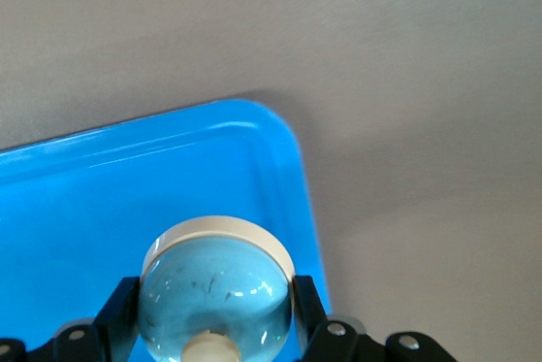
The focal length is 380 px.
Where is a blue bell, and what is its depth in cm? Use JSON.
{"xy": [217, 293], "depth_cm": 12.6}
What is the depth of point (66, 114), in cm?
23.7
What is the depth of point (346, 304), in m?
0.26
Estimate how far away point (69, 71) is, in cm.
23.0
